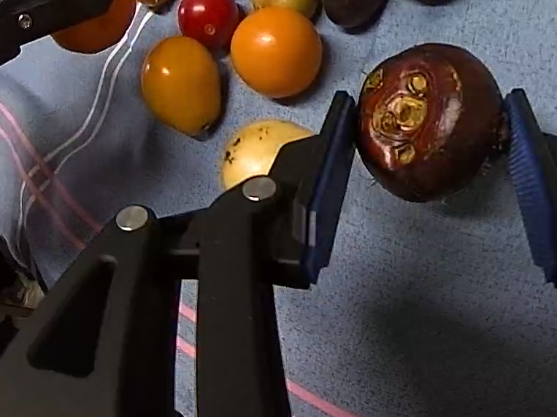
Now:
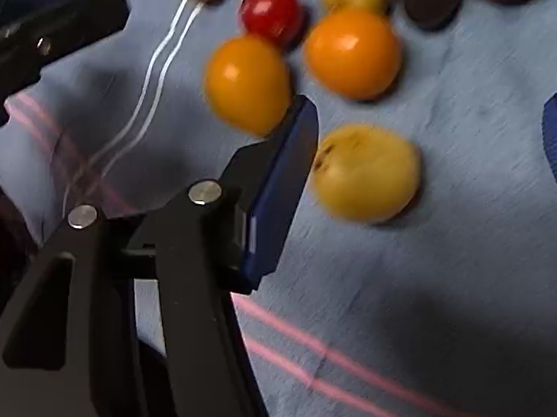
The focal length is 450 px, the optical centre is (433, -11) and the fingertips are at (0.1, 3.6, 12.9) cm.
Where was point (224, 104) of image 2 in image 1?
[155, 102]
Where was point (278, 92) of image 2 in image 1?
[207, 90]
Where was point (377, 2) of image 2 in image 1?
[302, 1]
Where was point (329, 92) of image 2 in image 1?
[249, 90]
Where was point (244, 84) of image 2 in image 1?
[173, 82]
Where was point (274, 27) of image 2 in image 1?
[207, 28]
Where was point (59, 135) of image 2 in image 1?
[20, 132]
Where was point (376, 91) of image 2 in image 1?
[296, 89]
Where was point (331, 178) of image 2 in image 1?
[237, 169]
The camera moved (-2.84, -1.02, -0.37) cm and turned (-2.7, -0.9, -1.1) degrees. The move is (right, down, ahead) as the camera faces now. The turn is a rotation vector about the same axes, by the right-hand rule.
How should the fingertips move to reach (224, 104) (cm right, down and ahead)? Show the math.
Same point in image 1: (155, 102)
Lens distortion: too large to triangulate
Depth by eye ≈ 16.7 cm
Right of the camera ≈ -8.6 cm
Down from the camera ≈ 4.7 cm
Offset = (right, down, depth) - fingertips = (-8.6, 4.7, 16.7) - (0.1, 3.6, 12.9) = (-8.7, 1.1, 3.8) cm
If I closed now, would that point be between the fingertips? no
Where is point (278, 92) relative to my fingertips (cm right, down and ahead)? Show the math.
Same point in image 1: (207, 90)
Lens distortion: too large to triangulate
Depth by eye ≈ 17.1 cm
Right of the camera ≈ -6.3 cm
Down from the camera ≈ 4.1 cm
Offset = (right, down, depth) - fingertips = (-6.3, 4.1, 17.1) - (0.1, 3.6, 12.9) = (-6.4, 0.5, 4.2) cm
If I closed now, would that point be between the fingertips? no
